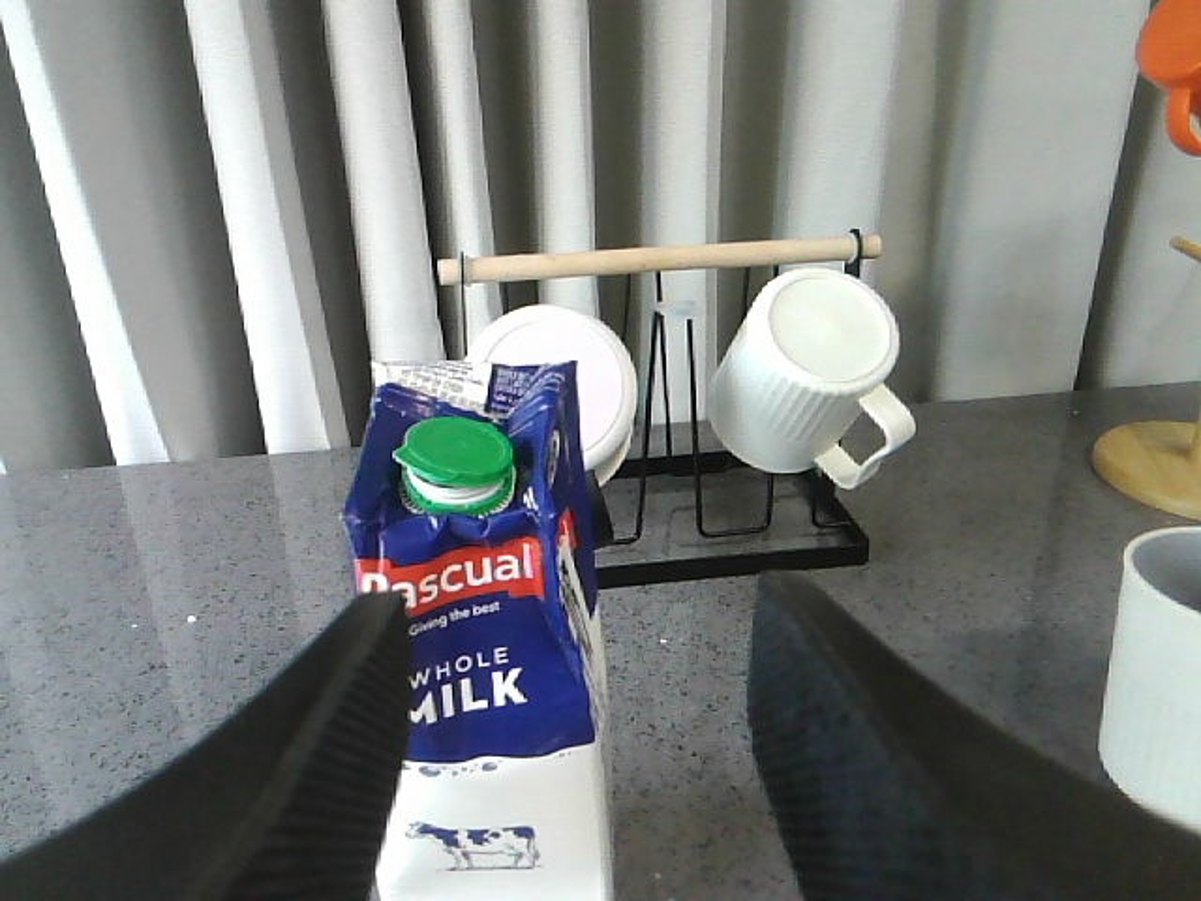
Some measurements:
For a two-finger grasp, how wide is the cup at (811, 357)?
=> 9.8 centimetres
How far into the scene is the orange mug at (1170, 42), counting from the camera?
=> 48.3 centimetres
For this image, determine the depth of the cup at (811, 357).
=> 44.8 centimetres
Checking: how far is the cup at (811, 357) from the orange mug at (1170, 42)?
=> 25.6 centimetres
